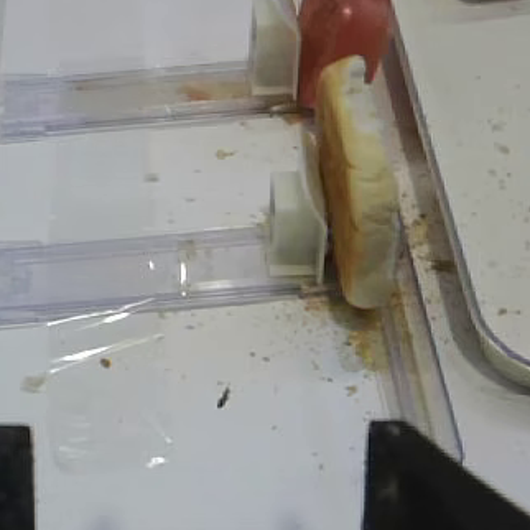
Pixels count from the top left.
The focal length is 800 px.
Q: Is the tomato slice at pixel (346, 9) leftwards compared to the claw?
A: No.
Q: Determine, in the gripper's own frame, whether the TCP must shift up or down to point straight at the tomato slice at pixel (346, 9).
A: Up.
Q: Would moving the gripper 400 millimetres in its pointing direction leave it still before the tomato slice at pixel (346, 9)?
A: No.
